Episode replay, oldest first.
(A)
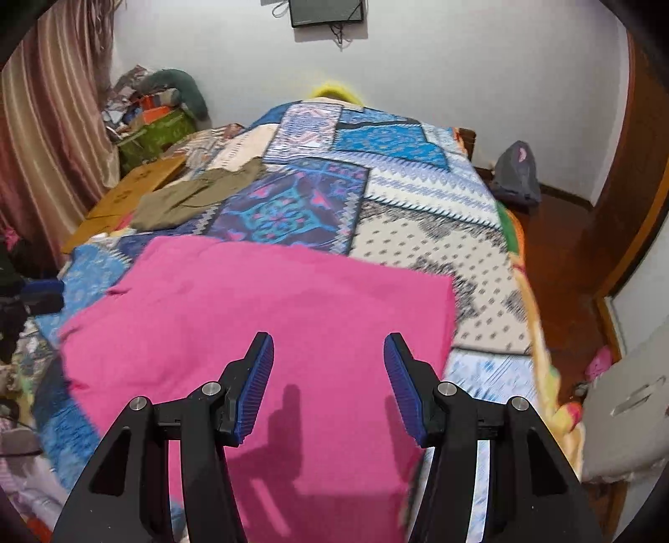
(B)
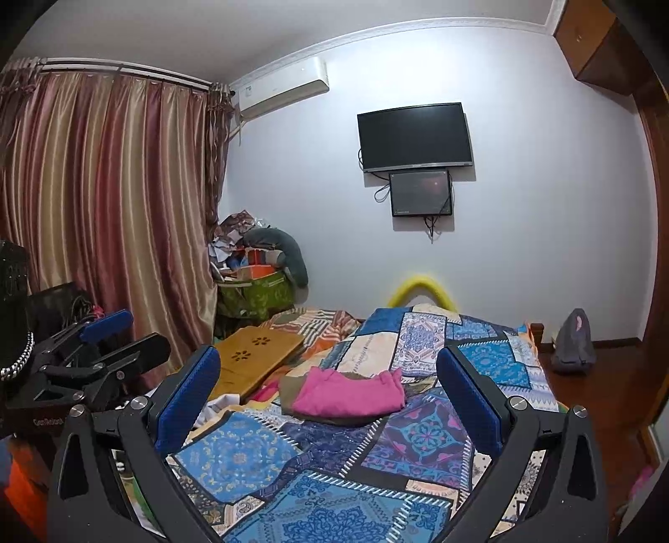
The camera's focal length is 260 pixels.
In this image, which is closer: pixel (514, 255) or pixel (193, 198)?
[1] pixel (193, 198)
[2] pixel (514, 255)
2

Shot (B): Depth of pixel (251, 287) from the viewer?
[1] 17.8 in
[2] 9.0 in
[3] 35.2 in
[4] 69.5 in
4

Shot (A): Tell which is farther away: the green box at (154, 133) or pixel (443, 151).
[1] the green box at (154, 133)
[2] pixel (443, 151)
1

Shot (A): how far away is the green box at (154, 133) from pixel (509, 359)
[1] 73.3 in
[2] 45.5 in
1

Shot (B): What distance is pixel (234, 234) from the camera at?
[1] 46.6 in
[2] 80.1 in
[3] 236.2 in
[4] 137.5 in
2

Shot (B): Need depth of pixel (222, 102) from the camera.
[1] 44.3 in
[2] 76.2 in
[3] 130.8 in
2

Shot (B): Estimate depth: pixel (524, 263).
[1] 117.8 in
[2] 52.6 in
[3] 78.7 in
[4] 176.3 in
2

